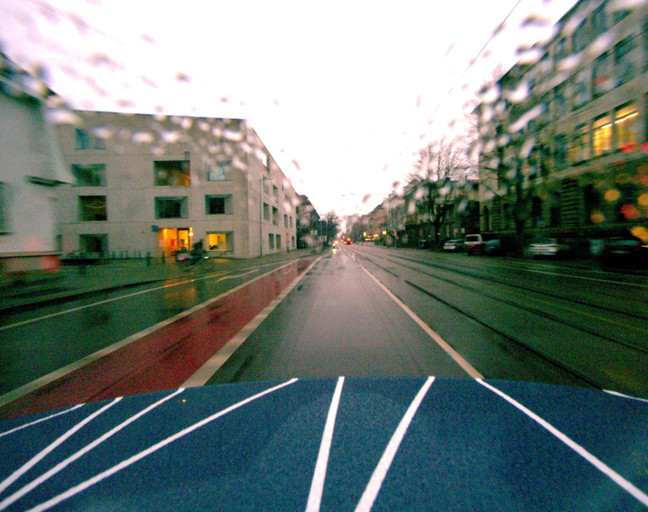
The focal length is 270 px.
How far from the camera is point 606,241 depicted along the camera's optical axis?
696 inches

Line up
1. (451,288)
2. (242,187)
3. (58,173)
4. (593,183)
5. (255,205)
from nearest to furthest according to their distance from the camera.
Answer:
(451,288) → (58,173) → (593,183) → (242,187) → (255,205)

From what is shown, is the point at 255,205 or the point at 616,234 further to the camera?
the point at 255,205

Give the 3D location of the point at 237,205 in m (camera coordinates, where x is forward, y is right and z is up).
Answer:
(26.44, -8.27, 4.98)

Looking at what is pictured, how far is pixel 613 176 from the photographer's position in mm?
17020

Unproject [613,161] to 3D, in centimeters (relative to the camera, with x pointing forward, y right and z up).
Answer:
(1694, 2027, 661)

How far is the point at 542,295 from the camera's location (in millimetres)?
7568

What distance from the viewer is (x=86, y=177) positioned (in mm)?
29299

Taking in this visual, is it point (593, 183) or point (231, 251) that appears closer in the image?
point (593, 183)

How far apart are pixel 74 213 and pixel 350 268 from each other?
2837 centimetres

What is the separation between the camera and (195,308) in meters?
7.44

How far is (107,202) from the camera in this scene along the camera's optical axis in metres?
27.2

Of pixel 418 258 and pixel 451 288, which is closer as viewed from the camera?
pixel 451 288

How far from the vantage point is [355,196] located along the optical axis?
23818 millimetres

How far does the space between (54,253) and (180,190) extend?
16464 millimetres

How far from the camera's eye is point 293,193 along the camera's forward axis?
51.5 metres

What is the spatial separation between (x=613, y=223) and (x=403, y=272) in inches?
670

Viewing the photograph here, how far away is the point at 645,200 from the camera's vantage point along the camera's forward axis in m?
15.2

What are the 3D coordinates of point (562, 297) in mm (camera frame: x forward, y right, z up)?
(7434, 7055, -1219)

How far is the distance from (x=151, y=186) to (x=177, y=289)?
21.2 metres

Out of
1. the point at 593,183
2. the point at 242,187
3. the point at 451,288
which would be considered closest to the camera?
the point at 451,288

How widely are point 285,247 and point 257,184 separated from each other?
1581 centimetres

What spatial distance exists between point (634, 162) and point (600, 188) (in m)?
2.54
